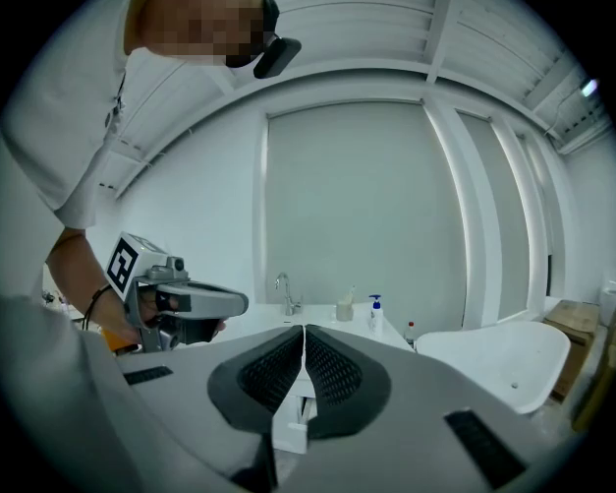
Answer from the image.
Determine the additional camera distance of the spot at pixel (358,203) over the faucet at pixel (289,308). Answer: 0.191 m.
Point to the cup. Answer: (344,312)
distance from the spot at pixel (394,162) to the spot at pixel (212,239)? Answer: 1.568 m.
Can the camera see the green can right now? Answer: No.
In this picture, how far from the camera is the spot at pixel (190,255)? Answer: 1.106 m.
